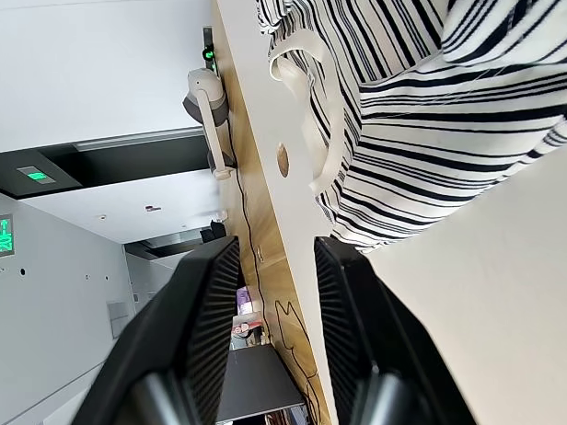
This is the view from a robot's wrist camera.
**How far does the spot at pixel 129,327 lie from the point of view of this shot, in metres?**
0.060 m.

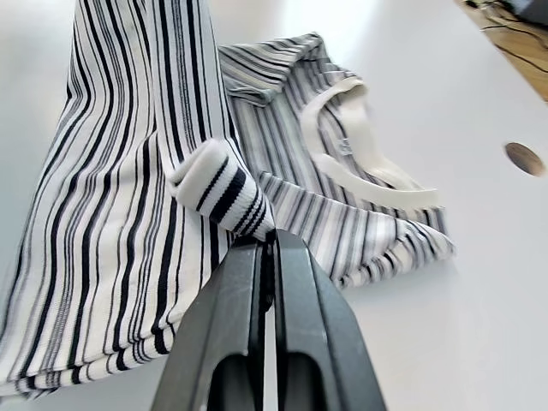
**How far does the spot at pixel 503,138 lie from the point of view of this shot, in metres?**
0.290 m.

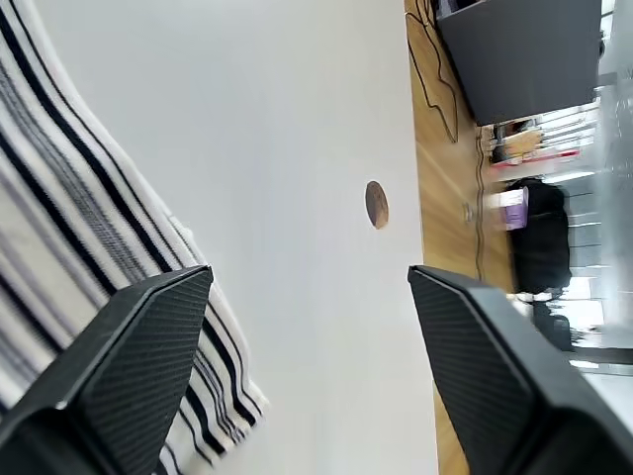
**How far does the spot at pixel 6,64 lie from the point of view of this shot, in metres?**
0.092 m.

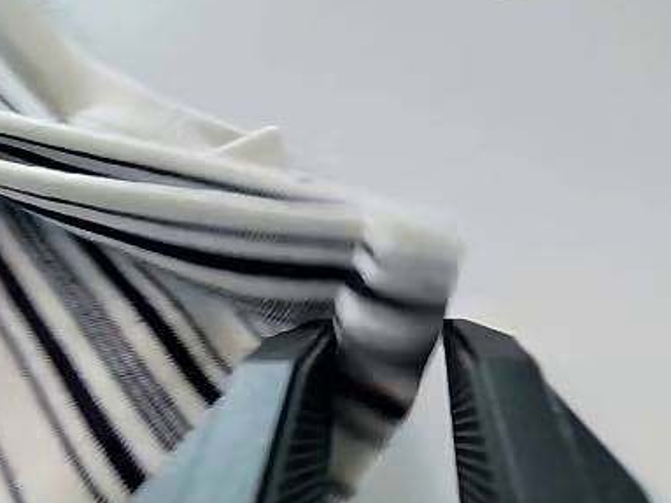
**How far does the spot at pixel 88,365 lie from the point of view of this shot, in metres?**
0.118 m.

